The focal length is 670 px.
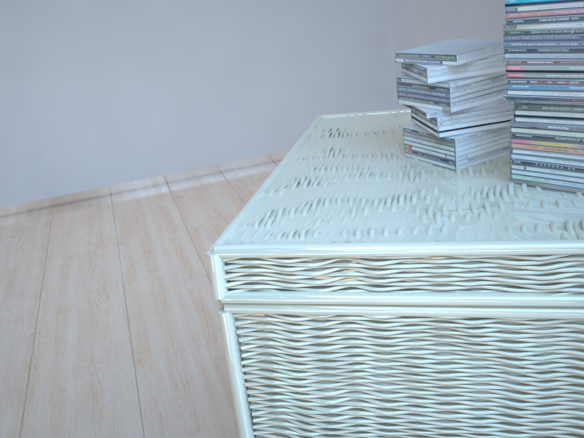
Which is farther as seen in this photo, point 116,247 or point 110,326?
point 116,247

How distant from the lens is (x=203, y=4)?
2.77m

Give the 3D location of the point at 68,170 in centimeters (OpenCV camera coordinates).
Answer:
(-96, -21, 282)

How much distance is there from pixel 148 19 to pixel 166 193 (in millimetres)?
730

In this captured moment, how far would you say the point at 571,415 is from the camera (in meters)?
0.84

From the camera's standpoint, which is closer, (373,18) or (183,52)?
(183,52)

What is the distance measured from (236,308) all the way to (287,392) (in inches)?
5.7

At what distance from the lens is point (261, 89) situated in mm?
2957

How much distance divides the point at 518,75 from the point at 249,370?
54 cm

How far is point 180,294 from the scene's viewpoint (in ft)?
6.23

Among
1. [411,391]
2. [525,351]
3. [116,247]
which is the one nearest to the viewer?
[525,351]

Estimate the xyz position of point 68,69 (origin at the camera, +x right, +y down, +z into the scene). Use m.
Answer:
(-0.92, -0.62, 2.69)

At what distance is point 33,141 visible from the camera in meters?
2.74

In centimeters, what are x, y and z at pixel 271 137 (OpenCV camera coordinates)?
(-9, -37, 304)

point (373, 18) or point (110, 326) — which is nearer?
point (110, 326)

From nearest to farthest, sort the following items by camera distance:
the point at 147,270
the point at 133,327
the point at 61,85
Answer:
the point at 133,327
the point at 147,270
the point at 61,85

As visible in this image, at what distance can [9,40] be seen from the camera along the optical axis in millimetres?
2594

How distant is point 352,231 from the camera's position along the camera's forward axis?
87cm

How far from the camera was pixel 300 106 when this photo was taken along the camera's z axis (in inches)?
119

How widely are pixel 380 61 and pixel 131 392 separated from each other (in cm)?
210

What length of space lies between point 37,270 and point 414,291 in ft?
5.56

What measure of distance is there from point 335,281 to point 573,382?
305mm

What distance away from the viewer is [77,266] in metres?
2.19
